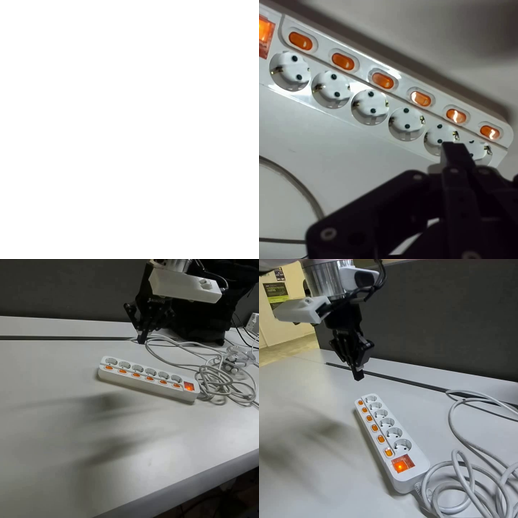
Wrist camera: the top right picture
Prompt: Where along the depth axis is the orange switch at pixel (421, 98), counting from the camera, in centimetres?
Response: The camera is 26.9 centimetres from the orange switch at pixel (421, 98).

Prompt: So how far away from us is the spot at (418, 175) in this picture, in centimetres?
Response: About 12.1 centimetres.

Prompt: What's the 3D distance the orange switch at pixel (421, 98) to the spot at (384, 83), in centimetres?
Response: My estimate is 4.0 centimetres.

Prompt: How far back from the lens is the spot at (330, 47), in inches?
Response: 10.0 inches from the camera.

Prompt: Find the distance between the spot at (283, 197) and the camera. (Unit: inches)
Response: 14.8 inches, roughly.

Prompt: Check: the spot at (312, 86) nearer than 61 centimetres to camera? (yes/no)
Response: Yes.

